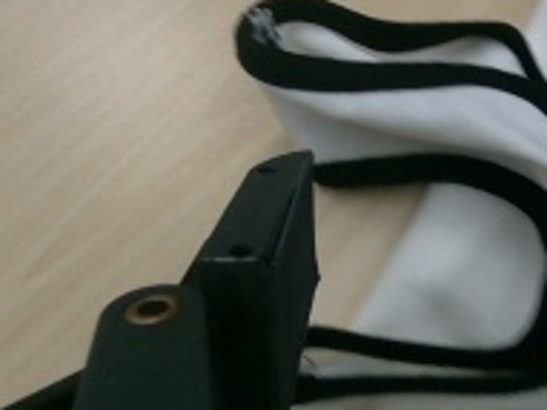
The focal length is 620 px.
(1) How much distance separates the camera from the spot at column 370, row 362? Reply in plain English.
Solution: The camera is 0.152 meters from the spot at column 370, row 362.
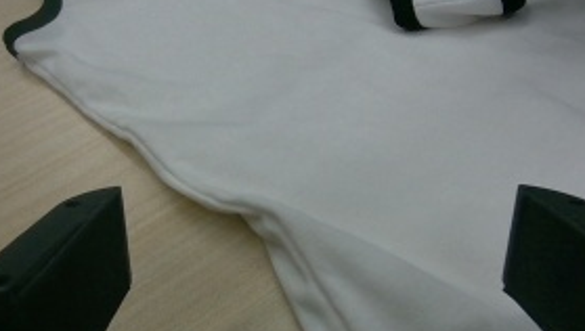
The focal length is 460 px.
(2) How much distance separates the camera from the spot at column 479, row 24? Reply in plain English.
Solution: The camera is 0.204 meters from the spot at column 479, row 24.
